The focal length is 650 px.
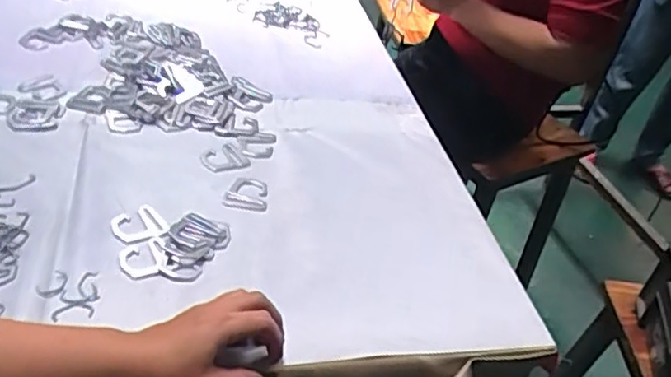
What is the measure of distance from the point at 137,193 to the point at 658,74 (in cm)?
196.1

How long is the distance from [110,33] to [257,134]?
32.3 cm

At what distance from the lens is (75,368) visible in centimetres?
46.0

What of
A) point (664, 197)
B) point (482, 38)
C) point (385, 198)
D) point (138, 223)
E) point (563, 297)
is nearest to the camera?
point (138, 223)

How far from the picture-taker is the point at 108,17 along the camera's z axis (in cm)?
98.1

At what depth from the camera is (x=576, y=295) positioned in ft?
6.548

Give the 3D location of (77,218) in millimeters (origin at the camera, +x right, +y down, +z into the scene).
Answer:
(-263, 31, 658)

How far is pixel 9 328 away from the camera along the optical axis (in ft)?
1.491

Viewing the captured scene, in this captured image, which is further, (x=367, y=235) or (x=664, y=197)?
(x=664, y=197)

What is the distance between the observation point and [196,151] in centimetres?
77.8

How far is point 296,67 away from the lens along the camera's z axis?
3.391 ft

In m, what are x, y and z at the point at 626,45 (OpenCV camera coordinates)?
(0.941, -0.462, 2.086)

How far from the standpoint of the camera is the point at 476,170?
3.798 feet

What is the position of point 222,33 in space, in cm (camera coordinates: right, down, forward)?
(-18.3, -25.3, 105.1)

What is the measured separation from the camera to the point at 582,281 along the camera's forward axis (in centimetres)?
203.0

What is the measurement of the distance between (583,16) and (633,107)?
4.950 ft

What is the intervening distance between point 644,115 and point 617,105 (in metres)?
0.121

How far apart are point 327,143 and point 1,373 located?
1.618 ft

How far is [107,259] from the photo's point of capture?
61.9 centimetres

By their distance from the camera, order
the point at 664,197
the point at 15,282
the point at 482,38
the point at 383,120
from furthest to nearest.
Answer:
1. the point at 664,197
2. the point at 482,38
3. the point at 383,120
4. the point at 15,282

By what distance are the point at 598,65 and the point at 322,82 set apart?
16.98 inches

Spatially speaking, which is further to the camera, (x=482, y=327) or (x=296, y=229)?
(x=296, y=229)

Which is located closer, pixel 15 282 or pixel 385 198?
pixel 15 282
